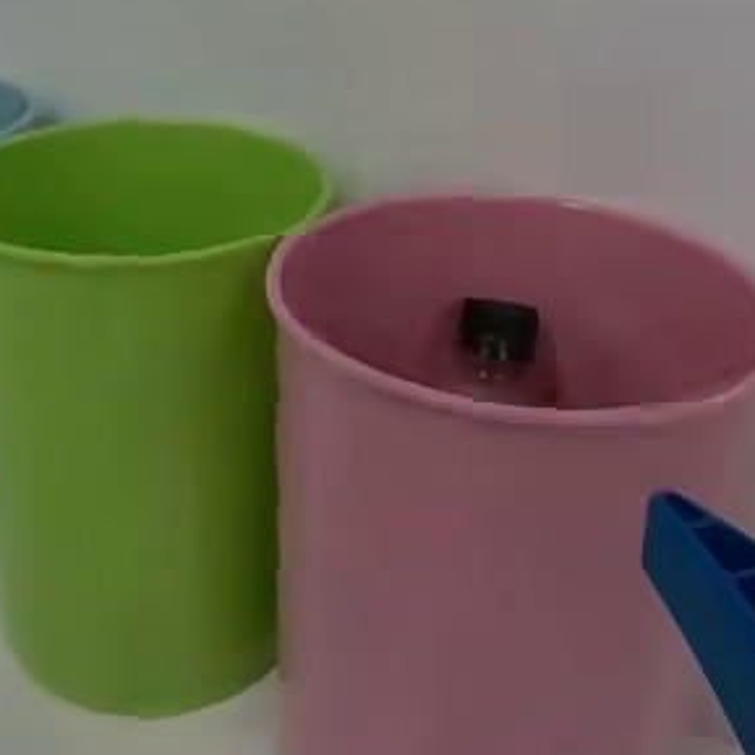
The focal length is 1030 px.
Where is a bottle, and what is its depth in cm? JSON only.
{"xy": [484, 348], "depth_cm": 39.7}
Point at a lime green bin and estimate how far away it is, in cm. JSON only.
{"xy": [118, 330], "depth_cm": 37.1}
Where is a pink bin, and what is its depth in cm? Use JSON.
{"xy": [479, 680], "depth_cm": 31.7}
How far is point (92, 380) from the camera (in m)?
0.381
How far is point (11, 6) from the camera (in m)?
0.550
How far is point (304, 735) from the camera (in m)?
0.383
